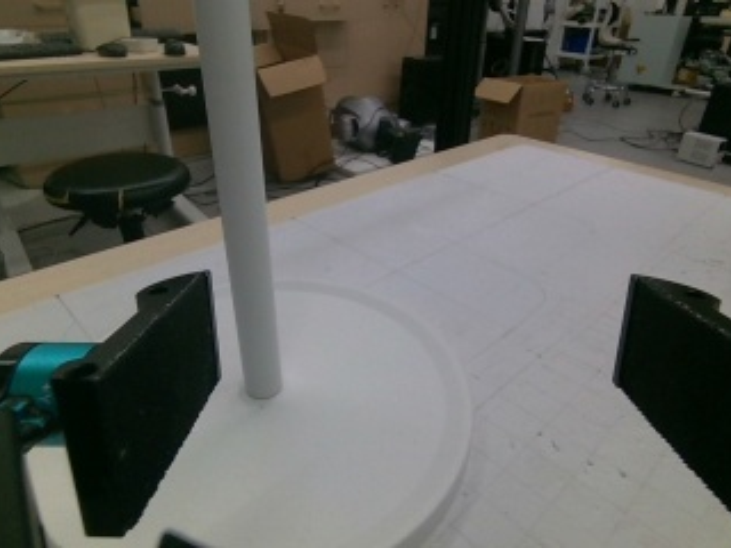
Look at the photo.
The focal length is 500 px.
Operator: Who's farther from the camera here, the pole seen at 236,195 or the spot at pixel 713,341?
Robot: the pole seen at 236,195
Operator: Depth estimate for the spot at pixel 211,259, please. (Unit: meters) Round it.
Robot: about 0.39m
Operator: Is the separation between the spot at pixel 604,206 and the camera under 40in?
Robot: yep
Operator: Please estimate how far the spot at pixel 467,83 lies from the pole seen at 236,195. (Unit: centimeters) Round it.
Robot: about 174cm
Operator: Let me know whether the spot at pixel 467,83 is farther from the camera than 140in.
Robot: nope
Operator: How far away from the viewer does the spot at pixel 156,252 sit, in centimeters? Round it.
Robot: about 41cm
